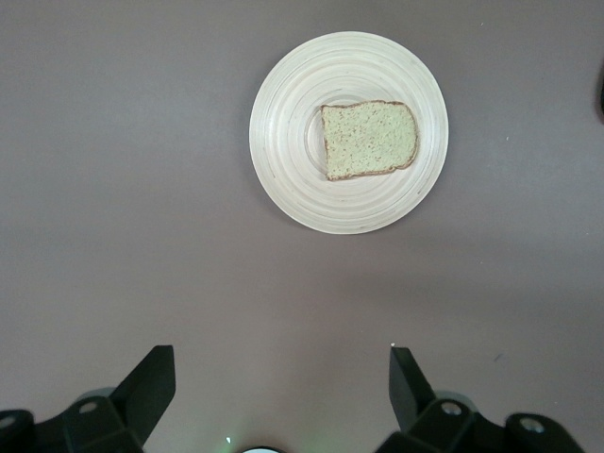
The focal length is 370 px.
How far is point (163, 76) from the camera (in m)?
0.591
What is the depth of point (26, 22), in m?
0.585
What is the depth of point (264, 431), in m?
0.686
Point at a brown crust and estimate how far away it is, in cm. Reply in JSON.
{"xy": [394, 103], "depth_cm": 55.4}
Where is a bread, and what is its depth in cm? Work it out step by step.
Position in the image: (372, 136)
Endpoints: (324, 143), (418, 134)
Apparent size = sqrt((418 - 324)^2 + (143 - 134)^2) = 94 px
Real size ≈ 14.4 cm
Depth = focal length * real size / apparent size = 370 * 14.4 / 94 = 56.7 cm
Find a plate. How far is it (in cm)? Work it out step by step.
Position in the image: (343, 68)
Endpoints: (348, 32), (348, 233)
Apparent size = 233 - 32 = 201 px
Real size ≈ 30.5 cm
Depth = focal length * real size / apparent size = 370 * 30.5 / 201 = 56.1 cm
